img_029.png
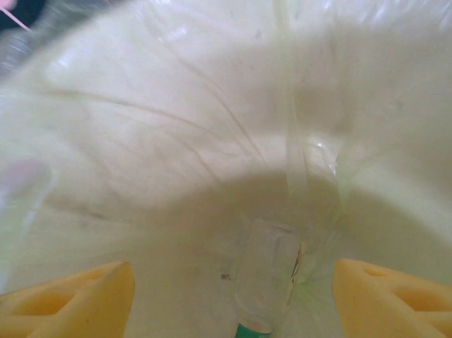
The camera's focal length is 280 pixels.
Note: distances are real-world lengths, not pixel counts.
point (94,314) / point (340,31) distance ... 13.6 centimetres
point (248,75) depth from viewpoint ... 16.0 centimetres
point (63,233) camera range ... 17.2 centimetres
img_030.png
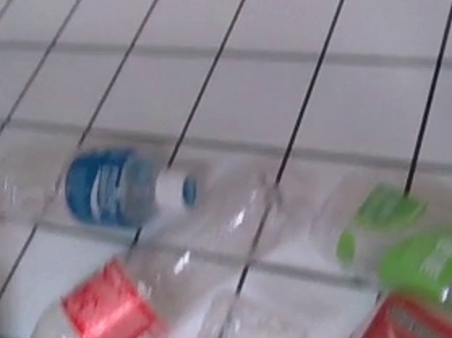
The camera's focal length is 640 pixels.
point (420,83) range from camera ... 50.4 centimetres
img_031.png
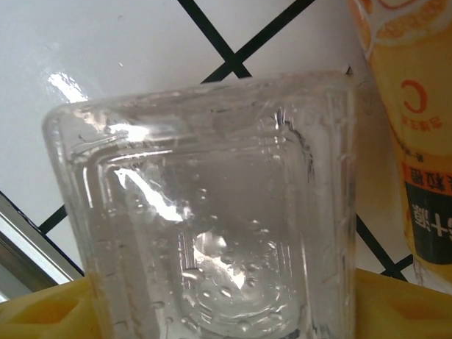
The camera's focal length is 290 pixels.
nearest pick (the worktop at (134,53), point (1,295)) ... the worktop at (134,53)
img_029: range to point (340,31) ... 11.9 centimetres
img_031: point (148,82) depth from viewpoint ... 9.9 centimetres
